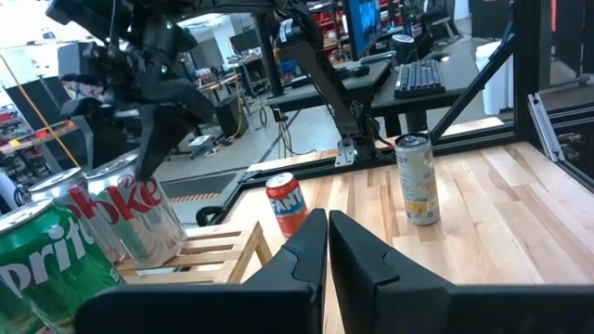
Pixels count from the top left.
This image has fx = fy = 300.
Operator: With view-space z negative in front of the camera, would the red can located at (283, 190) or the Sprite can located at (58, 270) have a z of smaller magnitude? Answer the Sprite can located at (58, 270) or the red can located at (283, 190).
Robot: the Sprite can
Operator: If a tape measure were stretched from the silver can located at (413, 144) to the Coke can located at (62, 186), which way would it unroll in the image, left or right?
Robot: left
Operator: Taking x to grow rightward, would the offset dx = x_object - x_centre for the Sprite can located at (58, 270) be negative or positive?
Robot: negative
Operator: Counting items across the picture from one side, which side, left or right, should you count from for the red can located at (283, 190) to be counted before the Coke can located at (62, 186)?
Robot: right
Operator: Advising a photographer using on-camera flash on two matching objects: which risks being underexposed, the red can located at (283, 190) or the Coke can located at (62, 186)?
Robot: the red can
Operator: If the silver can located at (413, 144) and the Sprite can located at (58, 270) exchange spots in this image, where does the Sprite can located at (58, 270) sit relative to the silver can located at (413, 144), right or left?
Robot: right
